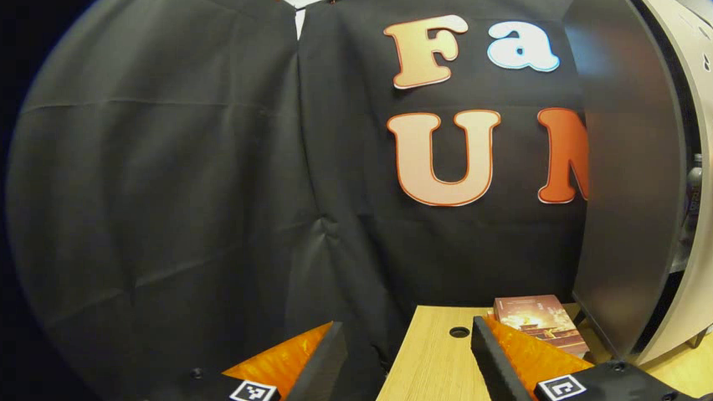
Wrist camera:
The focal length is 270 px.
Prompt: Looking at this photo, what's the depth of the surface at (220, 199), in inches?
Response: Somewhere near 23.7 inches.

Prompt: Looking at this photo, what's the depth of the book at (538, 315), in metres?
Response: That's 0.465 metres.

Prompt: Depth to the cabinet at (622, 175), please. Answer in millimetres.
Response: 312 millimetres from the camera.

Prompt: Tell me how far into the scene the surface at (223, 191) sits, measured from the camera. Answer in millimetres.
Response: Depth: 614 millimetres.

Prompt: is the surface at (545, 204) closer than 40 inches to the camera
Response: Yes

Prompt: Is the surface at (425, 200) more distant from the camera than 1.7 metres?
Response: No

